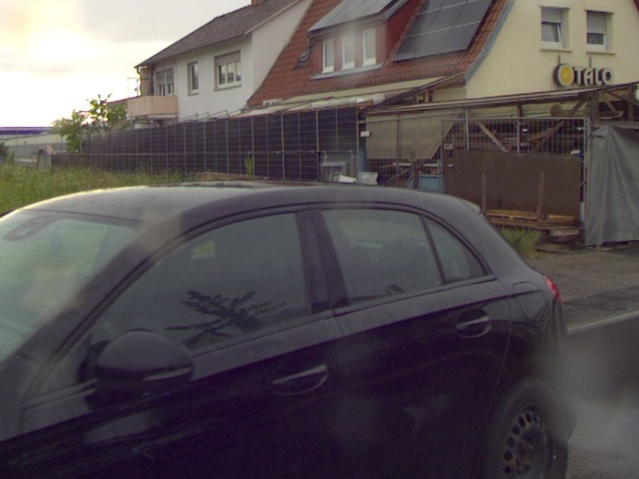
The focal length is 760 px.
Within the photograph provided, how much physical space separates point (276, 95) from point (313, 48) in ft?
7.21

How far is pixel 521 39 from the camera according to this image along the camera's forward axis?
68.1 ft

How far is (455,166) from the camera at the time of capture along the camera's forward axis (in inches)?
607

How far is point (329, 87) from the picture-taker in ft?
80.0

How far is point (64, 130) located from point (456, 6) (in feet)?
88.5

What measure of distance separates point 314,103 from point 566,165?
31.2 feet

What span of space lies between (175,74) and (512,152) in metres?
24.7

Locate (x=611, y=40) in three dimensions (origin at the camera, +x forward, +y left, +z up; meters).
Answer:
(22.54, -8.36, 5.55)

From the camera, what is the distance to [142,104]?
118 ft

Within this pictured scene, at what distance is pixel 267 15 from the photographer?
94.9 feet

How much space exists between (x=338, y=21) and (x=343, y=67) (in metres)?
1.52

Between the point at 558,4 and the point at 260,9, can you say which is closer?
the point at 558,4

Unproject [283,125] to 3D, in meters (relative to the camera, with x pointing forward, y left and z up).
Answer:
(20.74, 0.99, 3.02)

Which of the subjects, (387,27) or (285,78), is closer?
(387,27)

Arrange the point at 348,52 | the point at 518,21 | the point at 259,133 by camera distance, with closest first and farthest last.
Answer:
1. the point at 518,21
2. the point at 259,133
3. the point at 348,52

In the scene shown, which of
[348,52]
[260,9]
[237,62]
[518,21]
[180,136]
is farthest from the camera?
[260,9]

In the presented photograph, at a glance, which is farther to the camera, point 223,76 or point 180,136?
point 223,76

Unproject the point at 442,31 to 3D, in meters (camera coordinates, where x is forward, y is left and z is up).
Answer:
(21.34, -3.43, 5.64)

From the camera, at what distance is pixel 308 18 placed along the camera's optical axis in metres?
29.8

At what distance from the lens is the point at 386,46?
75.5 feet

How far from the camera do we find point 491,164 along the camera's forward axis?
14647 millimetres

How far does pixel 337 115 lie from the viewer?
733 inches

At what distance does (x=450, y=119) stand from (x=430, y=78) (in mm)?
4074
